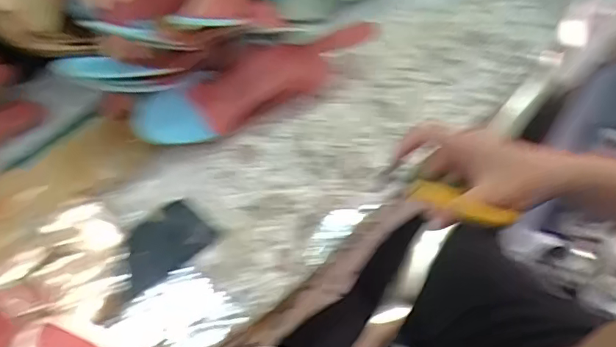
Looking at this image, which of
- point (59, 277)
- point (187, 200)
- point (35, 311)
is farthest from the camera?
point (187, 200)

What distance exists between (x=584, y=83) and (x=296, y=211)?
0.62 metres

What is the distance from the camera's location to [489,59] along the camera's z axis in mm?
650

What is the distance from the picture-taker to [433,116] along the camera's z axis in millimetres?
619

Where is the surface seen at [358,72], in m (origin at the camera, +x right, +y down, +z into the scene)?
(0.066, -0.132, 0.663)

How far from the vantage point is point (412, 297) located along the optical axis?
0.59 meters

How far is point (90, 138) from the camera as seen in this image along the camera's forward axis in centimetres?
57.3

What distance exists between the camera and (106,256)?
53.4cm

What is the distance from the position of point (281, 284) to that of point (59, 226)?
0.848ft

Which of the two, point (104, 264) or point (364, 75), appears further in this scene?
point (364, 75)

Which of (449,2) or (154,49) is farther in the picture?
(449,2)

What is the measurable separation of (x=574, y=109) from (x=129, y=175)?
0.76 meters

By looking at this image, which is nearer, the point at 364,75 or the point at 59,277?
the point at 59,277

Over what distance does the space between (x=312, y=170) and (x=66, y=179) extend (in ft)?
0.91

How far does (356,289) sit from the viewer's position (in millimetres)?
592

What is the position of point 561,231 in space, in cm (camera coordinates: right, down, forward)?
(43.3, 9.8, 86.5)

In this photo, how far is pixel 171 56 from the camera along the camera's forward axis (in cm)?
59.7

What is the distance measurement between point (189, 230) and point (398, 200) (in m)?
0.23

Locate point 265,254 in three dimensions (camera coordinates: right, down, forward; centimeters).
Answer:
(-4.4, 8.3, 52.5)

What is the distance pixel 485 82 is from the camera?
638 mm

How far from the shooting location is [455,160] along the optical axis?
17.94 inches

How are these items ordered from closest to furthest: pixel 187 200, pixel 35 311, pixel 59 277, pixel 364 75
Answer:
pixel 35 311, pixel 59 277, pixel 187 200, pixel 364 75

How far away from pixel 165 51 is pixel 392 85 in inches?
11.15
